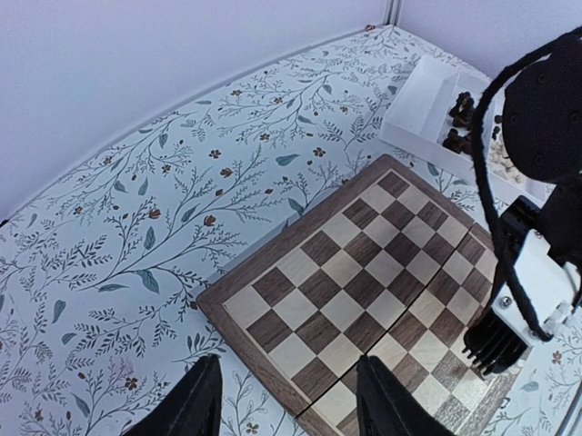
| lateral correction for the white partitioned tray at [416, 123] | right |
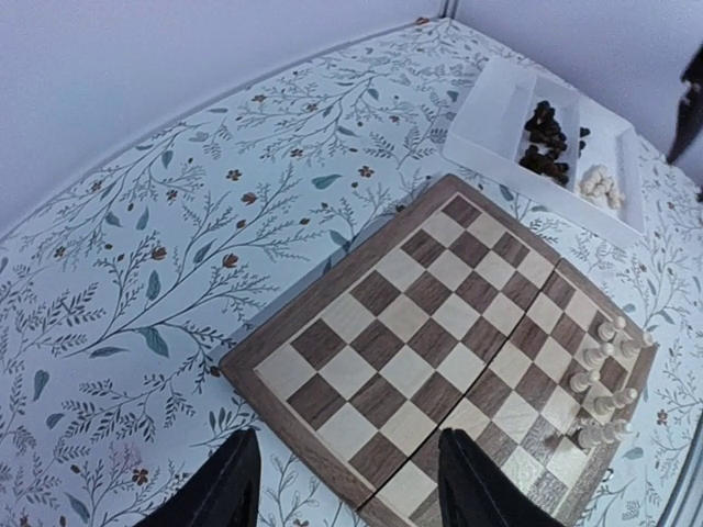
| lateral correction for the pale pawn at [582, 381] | right |
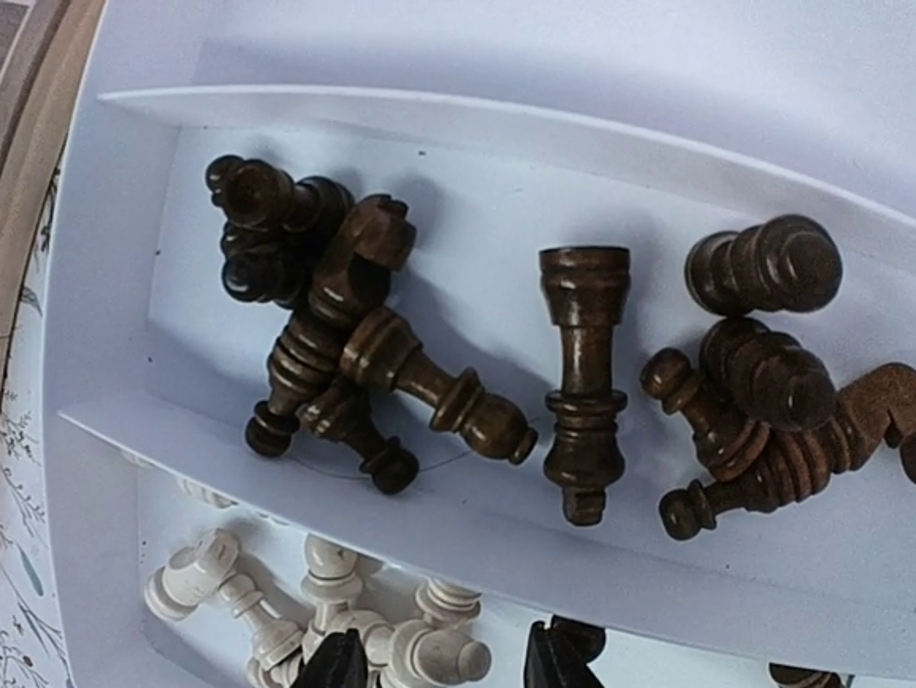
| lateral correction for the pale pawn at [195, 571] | left |
